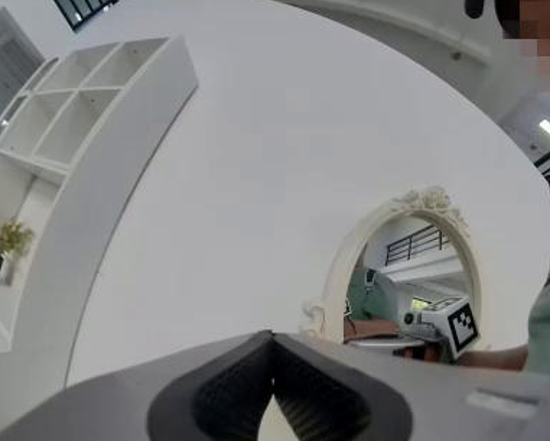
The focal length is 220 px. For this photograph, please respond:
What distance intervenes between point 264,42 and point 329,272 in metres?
1.18

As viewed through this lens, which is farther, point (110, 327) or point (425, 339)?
point (110, 327)

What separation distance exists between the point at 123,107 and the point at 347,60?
40.16 inches

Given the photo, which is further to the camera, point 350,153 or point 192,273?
point 350,153

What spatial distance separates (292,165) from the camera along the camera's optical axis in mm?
717

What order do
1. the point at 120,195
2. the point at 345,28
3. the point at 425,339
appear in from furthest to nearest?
the point at 345,28 → the point at 120,195 → the point at 425,339

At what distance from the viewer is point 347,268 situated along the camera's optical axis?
0.56m

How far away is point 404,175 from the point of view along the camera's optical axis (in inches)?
27.91

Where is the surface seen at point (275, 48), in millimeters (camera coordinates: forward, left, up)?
(958, -8, 886)

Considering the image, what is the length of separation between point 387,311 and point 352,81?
3.084ft

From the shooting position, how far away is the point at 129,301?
0.57 meters

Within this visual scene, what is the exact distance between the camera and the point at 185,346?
1.750 ft

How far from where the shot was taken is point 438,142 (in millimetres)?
764

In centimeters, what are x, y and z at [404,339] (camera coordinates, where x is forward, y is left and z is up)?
(27.0, -19.2, -17.2)

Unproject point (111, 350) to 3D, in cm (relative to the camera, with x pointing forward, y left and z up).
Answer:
(51.7, 50.8, -40.8)

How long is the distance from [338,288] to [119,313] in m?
0.66

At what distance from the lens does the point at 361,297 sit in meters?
0.57

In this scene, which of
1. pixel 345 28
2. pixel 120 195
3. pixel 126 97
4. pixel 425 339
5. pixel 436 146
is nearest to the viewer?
pixel 425 339

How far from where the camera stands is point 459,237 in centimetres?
59.4

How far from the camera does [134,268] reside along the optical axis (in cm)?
60.3

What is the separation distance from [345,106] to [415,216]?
0.51 metres

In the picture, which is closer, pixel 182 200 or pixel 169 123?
pixel 182 200

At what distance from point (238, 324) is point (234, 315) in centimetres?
2.7
